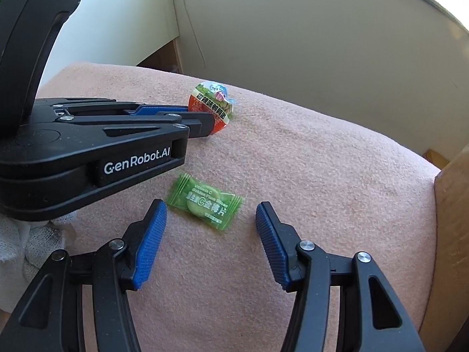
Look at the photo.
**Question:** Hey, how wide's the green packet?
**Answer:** 2.1 cm

